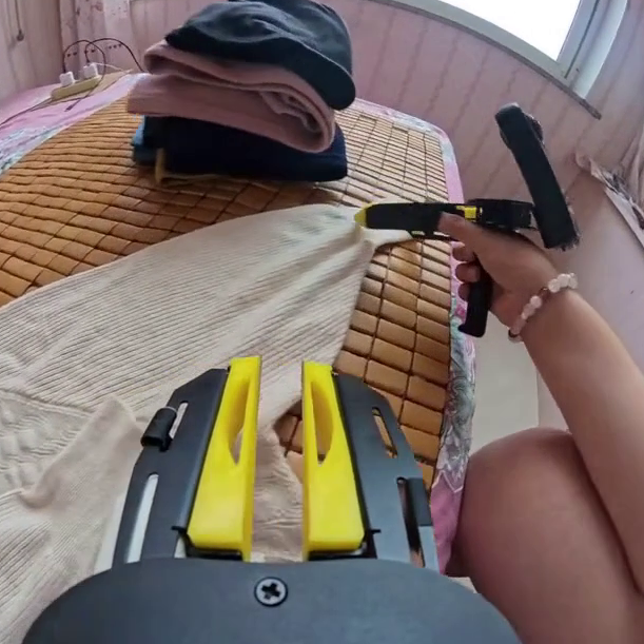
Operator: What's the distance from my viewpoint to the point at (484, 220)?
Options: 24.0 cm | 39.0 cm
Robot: 24.0 cm
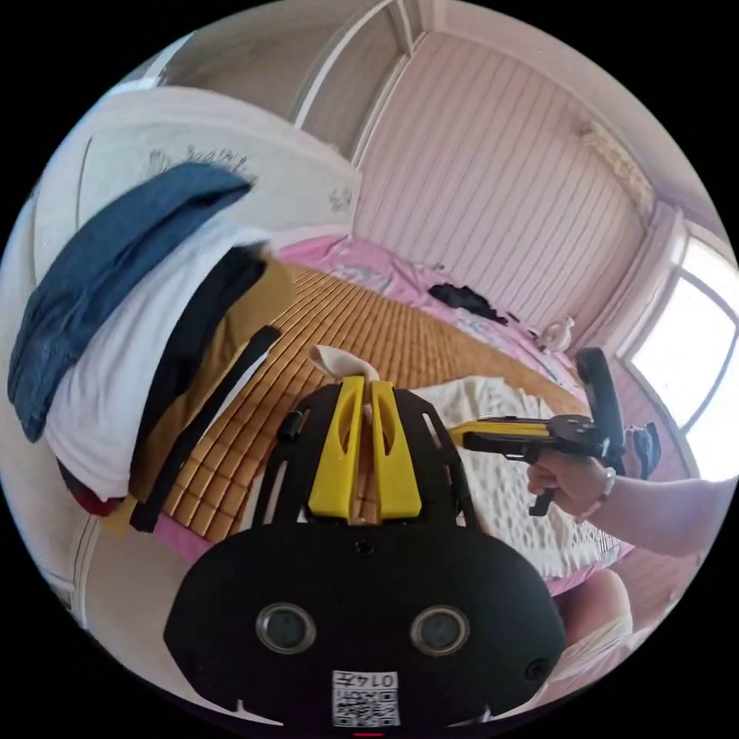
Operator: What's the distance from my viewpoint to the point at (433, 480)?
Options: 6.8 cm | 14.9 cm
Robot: 6.8 cm
